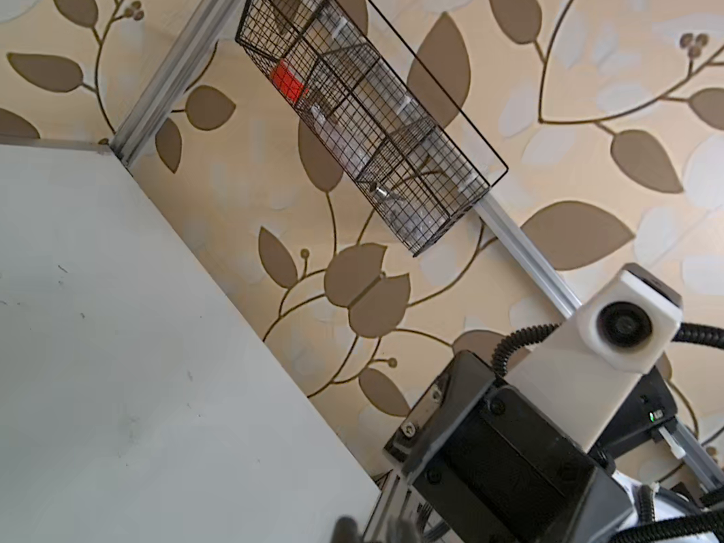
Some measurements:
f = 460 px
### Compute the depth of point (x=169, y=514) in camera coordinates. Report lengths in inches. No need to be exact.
19 inches

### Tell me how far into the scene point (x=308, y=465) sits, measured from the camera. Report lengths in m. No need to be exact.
0.66 meters

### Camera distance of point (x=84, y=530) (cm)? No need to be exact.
41 centimeters

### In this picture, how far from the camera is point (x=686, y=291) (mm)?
610 millimeters

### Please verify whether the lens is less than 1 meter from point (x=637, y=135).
yes

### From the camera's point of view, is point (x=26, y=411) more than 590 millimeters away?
no

